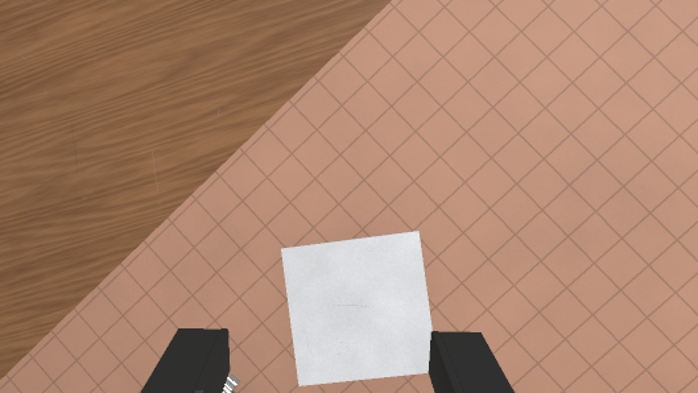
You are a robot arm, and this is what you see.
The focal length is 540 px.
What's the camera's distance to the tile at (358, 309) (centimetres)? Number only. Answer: 22.3
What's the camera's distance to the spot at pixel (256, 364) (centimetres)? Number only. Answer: 23.0
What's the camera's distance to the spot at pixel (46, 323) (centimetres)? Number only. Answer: 23.9
